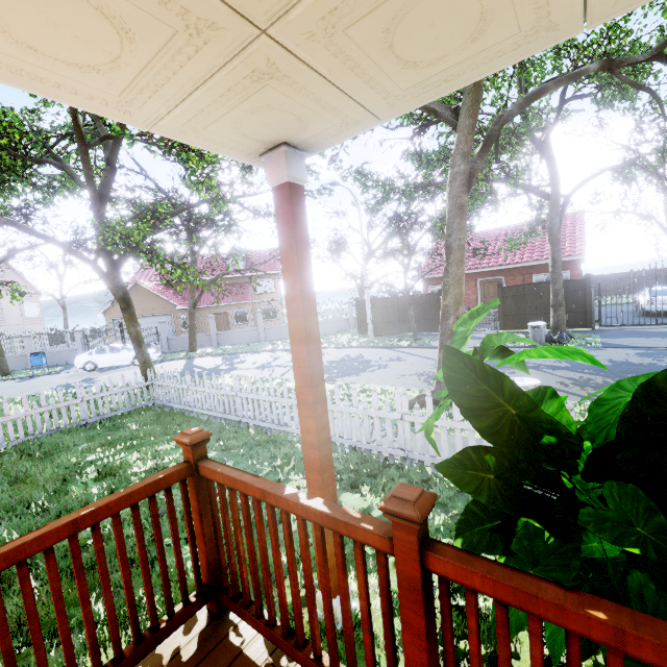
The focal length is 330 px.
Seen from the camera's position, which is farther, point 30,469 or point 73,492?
point 30,469

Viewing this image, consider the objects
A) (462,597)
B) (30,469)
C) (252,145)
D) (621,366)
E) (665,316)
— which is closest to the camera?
(252,145)

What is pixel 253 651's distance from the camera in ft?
5.60

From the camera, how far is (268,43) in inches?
53.6

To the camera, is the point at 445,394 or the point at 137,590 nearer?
the point at 445,394

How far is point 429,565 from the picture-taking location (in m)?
1.03

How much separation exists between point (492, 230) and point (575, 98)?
536 inches

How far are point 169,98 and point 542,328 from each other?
15.2 metres

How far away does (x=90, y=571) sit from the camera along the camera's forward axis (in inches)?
135

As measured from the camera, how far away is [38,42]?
1.24 metres

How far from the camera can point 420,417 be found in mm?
4805

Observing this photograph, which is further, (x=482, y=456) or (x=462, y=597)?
(x=462, y=597)

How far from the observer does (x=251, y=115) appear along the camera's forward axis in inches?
72.9

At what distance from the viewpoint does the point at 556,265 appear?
1419 cm

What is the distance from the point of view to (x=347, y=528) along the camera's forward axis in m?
1.22

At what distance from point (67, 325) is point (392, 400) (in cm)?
4880

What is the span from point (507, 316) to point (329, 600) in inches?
752

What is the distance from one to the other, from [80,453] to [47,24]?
7.63 meters

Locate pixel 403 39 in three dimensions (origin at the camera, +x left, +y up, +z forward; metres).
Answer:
(-0.30, 1.25, 1.41)

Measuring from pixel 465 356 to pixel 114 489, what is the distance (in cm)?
570

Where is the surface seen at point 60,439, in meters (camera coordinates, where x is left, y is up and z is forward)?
(6.22, -2.42, 7.62)

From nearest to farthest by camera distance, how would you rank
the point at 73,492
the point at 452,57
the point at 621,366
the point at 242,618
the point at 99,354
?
the point at 452,57
the point at 242,618
the point at 73,492
the point at 621,366
the point at 99,354

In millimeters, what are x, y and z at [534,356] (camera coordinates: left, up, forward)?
(-1249, -146, 2076)
